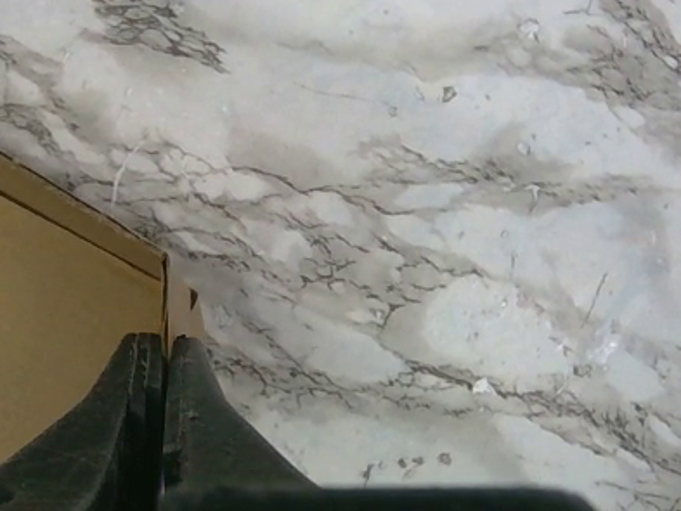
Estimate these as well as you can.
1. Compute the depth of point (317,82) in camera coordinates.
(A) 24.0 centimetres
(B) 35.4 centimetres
(B) 35.4 centimetres
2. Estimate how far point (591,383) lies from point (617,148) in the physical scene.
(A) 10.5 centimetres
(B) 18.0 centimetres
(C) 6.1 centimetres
(A) 10.5 centimetres
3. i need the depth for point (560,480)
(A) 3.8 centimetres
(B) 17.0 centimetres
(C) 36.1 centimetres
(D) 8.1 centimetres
(C) 36.1 centimetres
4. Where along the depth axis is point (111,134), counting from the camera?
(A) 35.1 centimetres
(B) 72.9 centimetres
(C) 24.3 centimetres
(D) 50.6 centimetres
(A) 35.1 centimetres
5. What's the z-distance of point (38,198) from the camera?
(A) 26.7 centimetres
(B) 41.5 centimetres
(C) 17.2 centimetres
(C) 17.2 centimetres
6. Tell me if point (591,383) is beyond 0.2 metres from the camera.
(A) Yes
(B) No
(A) Yes
